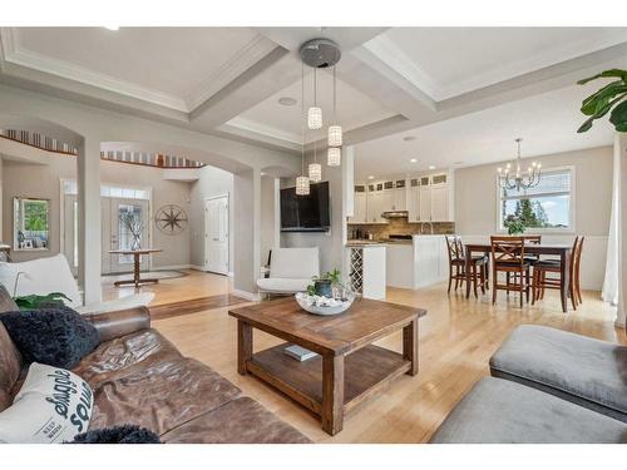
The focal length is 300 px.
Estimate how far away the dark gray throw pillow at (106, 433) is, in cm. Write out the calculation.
Endpoints: (64, 443), (161, 442)
Actual size: about 23.8 cm
Apparent size = sqrt((161 - 64)^2 + (443 - 442)^2) = 97 px
Depth = focal length * actual size / apparent size = 300 * 23.8 / 97 = 73.6 cm
